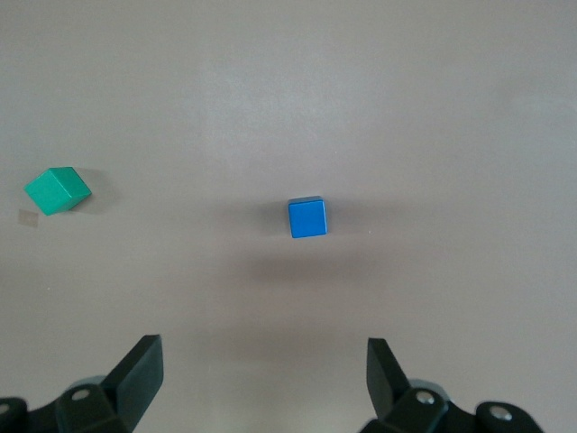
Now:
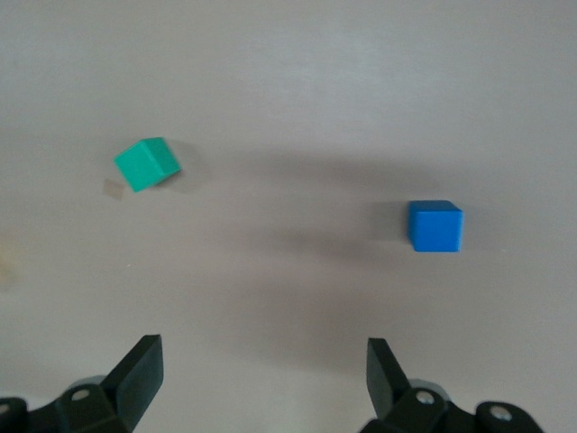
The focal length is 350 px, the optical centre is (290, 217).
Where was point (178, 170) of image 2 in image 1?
[88, 194]
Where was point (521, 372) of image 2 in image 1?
[404, 334]
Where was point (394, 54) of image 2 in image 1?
[256, 84]
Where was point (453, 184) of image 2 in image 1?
[319, 182]
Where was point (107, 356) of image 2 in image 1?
[31, 386]
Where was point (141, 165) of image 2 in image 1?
[50, 190]
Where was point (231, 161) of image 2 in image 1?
[135, 181]
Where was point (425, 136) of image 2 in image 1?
[292, 146]
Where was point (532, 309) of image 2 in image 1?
[401, 278]
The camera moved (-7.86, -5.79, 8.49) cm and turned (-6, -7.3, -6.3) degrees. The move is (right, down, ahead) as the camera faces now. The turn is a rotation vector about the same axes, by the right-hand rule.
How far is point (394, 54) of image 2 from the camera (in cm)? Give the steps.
In image 1: (256, 84)
Lens distortion: small
Corrected for the turn = (256, 84) rotated by (6, 7.3, 6.3) degrees = (318, 40)
Disparity in x = 318 - 394 = -76 px
Pixels from centre = 318 - 290 = 28 px
Depth = (focal length * move right - pixels from centre * move ahead) / disparity = (350 * (-7.86) - 28 * 8.49) / (-76) = (-2751 - 237.72) / (-76) = -2988.72 / (-76) = 39.3 cm
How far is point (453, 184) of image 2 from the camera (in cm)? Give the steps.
In image 1: (319, 182)
Lens distortion: small
Corrected for the turn = (319, 182) rotated by (6, 7.3, 6.3) degrees = (371, 149)
Disparity in x = 371 - 453 = -82 px
Pixels from centre = 371 - 290 = 81 px
Depth = (focal length * move right - pixels from centre * move ahead) / disparity = (350 * (-7.86) - 81 * 8.49) / (-82) = (-2751 - 687.69) / (-82) = -3438.69 / (-82) = 41.9 cm
